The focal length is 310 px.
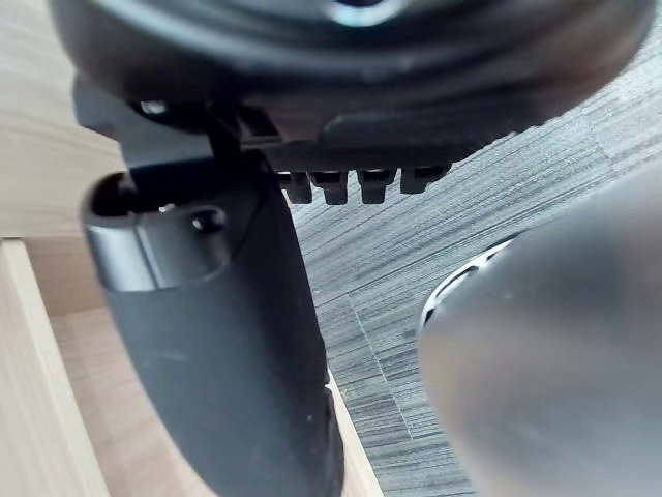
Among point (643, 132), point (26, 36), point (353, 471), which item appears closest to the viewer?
point (26, 36)

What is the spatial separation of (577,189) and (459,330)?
1.570ft

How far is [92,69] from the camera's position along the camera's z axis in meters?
0.044

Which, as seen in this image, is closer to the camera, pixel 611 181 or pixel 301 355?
pixel 301 355

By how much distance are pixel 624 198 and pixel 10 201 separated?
0.454 metres

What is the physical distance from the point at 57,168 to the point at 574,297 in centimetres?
40.6

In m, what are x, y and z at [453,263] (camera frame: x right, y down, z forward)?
(0.207, 0.018, 0.554)

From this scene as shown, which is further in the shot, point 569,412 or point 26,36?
point 26,36

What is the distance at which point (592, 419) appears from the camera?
0.072m

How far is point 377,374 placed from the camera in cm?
64.5

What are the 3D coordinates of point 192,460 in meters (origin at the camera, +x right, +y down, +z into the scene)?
(-0.029, 0.041, 0.061)

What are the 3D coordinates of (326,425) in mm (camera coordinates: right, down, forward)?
(-3, 41, 74)

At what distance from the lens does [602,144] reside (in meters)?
0.445

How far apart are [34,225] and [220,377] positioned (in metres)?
0.417

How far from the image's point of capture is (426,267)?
577mm

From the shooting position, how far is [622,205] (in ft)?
0.324

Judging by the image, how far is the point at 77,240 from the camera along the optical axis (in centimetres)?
38.8

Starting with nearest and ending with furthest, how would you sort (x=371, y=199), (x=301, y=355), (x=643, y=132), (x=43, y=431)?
(x=301, y=355)
(x=371, y=199)
(x=43, y=431)
(x=643, y=132)

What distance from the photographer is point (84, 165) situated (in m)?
0.310

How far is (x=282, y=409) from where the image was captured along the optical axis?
0.061 metres

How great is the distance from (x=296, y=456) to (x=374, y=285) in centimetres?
57.1

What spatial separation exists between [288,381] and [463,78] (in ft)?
0.198

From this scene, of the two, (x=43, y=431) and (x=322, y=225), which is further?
(x=322, y=225)
